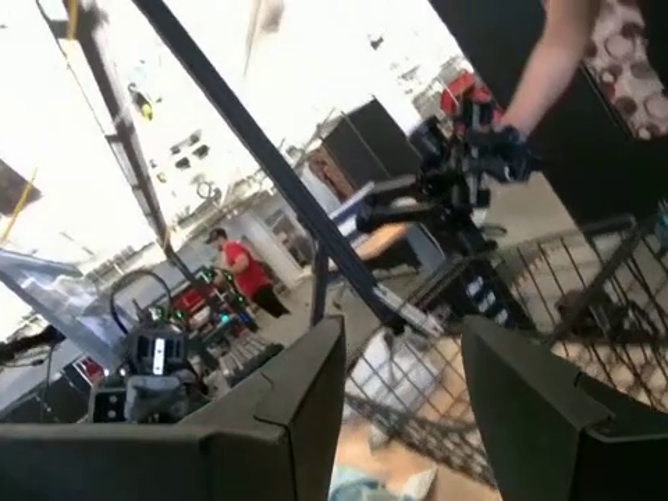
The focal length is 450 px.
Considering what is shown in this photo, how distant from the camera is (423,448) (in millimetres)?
481

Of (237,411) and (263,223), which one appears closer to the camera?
(237,411)

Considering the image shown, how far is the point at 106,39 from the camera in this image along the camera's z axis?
7.580 feet

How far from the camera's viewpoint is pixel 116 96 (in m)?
2.727

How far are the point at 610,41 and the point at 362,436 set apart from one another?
6.790 ft

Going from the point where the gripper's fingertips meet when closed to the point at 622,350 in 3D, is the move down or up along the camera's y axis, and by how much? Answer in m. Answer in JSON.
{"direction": "down", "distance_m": 0.071}

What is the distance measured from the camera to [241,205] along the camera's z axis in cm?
500.5

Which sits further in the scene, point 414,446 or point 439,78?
point 439,78

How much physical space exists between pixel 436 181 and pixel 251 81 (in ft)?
13.560

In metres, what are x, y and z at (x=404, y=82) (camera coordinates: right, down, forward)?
(0.704, -1.666, 4.454)

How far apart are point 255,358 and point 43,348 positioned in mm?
600

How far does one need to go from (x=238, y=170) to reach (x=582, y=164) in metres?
3.550

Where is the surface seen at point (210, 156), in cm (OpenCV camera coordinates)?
(-131.1, -100.7, 494.4)

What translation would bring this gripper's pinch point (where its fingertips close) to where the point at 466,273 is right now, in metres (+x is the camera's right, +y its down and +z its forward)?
(0.253, 0.027, 0.791)

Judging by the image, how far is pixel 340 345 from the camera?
3.53 inches

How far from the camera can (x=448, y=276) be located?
904 mm

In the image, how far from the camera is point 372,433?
57.8 centimetres

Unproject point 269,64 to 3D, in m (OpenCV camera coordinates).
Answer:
(-0.632, -1.836, 4.518)

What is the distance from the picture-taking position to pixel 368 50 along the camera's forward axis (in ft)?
14.491

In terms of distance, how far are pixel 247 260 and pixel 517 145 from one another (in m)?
4.265

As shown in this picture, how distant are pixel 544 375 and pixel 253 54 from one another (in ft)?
16.101

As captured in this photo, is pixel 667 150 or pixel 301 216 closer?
pixel 301 216

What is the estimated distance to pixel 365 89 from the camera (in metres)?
4.513

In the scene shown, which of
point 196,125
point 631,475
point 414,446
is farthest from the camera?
point 196,125

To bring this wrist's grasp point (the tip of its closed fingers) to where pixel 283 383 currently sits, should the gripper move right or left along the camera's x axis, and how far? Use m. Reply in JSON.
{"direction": "left", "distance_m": 0.025}

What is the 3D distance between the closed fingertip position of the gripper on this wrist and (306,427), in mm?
48

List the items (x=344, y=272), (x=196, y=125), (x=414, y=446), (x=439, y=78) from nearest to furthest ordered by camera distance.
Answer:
(x=414, y=446), (x=344, y=272), (x=439, y=78), (x=196, y=125)
